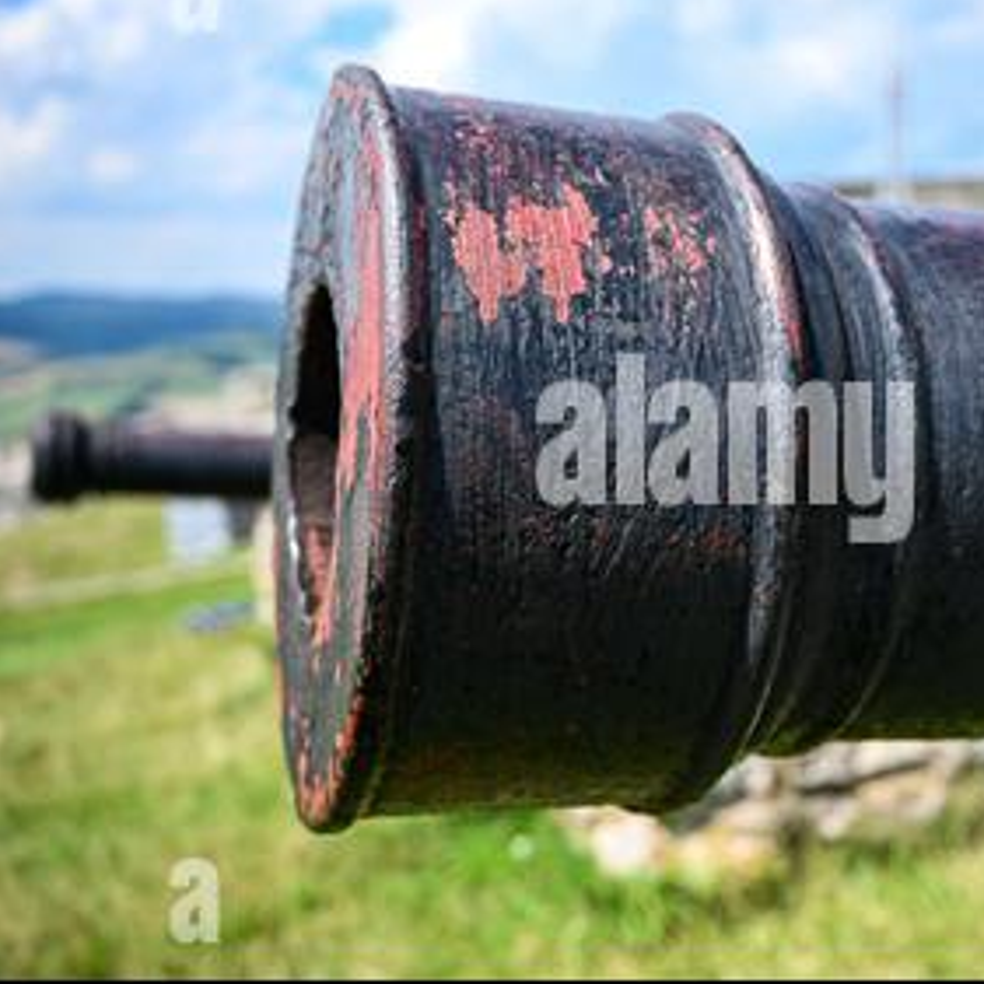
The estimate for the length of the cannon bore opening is 14.5 centimetres.
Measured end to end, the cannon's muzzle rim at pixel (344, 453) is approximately 26.9 centimetres.
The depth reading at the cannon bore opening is 97.0 centimetres.
